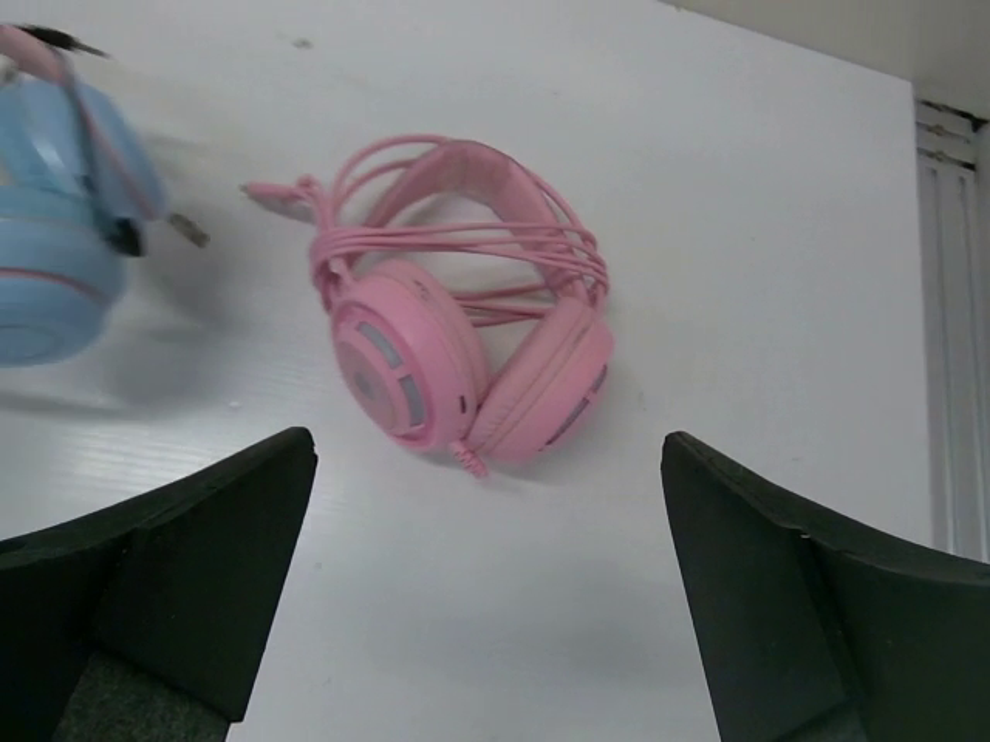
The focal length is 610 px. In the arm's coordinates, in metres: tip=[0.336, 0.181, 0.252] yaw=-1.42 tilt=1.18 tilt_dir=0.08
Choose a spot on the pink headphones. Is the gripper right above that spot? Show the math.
Pink headphones: pixel (407, 340)
Going straight down, the gripper lands at: (438, 510)
Offset right in the image ≈ -0.022 m
Offset up in the image ≈ 0.072 m
Image right, in the arm's axes = (cos(yaw), sin(yaw)) = (cos(-1.42), sin(-1.42)) = (0.150, -0.989)
Image up, in the arm's axes = (-sin(yaw), cos(yaw)) = (0.989, 0.150)
Move = offset right · image right + offset up · image up = -0.022 · (0.150, -0.989) + 0.072 · (0.989, 0.150) = (0.068, 0.033) m
Goal = tip + move = (0.336, 0.181) + (0.068, 0.033) = (0.404, 0.214) m
Length of the move = √(0.068² + 0.033²) = 0.076 m
Lined up (within 0.02 m)? 0.076 ≥ 0.02, so no
